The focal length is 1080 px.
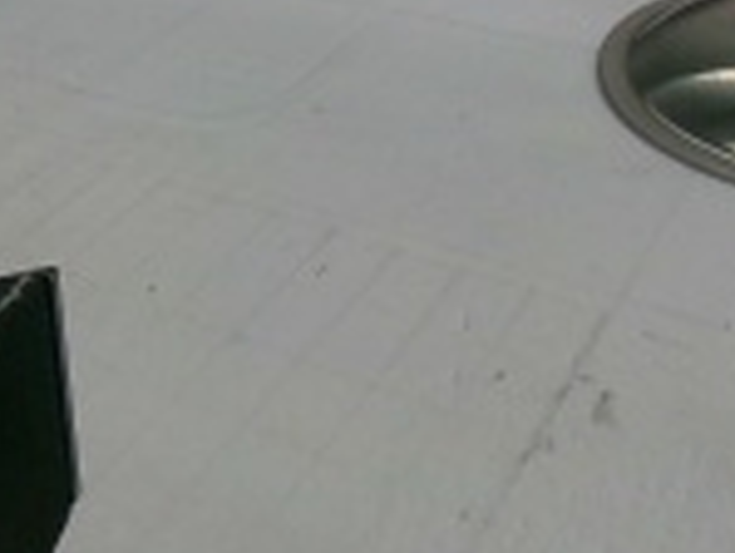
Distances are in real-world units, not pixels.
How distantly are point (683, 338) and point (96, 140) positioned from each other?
0.624ft

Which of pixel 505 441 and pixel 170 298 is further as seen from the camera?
pixel 170 298

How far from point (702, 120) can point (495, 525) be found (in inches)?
6.29

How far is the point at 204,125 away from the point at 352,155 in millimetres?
52

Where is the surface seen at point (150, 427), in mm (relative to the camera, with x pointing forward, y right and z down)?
(240, -49, 34)

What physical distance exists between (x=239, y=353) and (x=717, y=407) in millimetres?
111

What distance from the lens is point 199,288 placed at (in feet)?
0.914

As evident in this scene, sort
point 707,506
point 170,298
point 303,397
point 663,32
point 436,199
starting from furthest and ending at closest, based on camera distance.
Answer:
1. point 663,32
2. point 436,199
3. point 170,298
4. point 303,397
5. point 707,506

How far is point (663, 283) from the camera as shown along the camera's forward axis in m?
0.272

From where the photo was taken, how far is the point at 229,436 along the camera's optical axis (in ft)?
0.775

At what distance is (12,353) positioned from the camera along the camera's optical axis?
0.087 m

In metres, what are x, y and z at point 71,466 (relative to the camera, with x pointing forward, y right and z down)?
(0.101, -0.028, 0.018)

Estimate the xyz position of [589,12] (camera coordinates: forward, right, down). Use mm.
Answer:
(396, 81, -97)

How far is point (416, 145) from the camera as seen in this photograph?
329mm

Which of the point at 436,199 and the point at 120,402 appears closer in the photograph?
the point at 120,402

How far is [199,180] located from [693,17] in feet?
0.591

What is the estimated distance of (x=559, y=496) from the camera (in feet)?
0.722

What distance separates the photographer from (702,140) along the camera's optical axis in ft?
1.029

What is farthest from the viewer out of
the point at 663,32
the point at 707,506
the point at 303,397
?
the point at 663,32

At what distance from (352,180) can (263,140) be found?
3.7 cm

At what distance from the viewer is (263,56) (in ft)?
1.245

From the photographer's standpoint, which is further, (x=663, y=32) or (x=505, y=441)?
(x=663, y=32)

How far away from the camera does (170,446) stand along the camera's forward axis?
0.771 ft
